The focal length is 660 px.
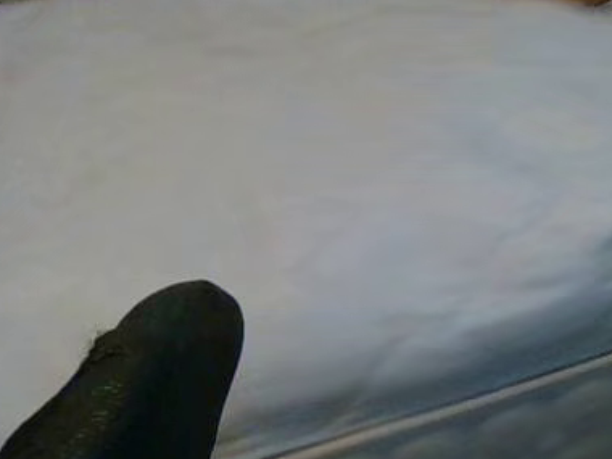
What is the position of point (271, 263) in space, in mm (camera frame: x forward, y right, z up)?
(535, -26, -28)

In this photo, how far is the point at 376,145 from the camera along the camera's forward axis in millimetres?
658

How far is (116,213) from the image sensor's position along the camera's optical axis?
625 mm

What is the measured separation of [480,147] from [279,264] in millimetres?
232

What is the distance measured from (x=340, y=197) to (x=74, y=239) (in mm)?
232

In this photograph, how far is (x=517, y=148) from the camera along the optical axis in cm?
60.7

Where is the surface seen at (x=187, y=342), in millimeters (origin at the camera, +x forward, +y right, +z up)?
(84, -14, -14)

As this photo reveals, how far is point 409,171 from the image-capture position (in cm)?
60.8

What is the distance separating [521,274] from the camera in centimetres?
48.8

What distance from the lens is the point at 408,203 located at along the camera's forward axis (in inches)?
22.37

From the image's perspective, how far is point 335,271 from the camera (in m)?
0.518

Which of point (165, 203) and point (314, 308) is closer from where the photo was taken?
point (314, 308)

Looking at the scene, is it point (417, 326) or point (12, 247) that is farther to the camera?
point (12, 247)

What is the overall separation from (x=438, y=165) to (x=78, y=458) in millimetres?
572

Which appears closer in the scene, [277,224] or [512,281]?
[512,281]

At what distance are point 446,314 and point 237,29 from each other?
0.677 metres

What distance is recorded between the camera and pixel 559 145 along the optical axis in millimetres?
599
